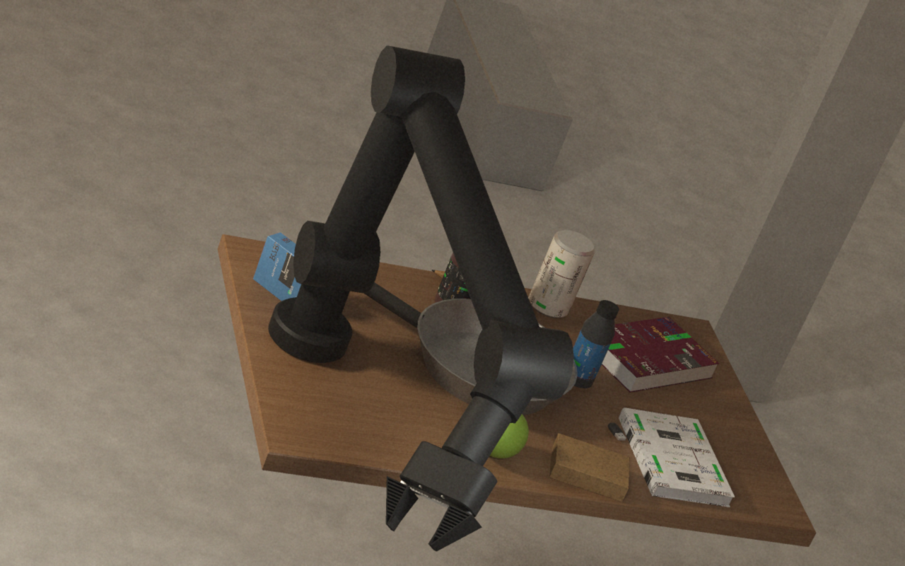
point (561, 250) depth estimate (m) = 3.27
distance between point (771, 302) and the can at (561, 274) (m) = 1.35
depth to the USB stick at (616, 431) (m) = 3.10
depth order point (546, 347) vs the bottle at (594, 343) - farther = bottle at (594, 343)
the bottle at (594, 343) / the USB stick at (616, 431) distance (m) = 0.13
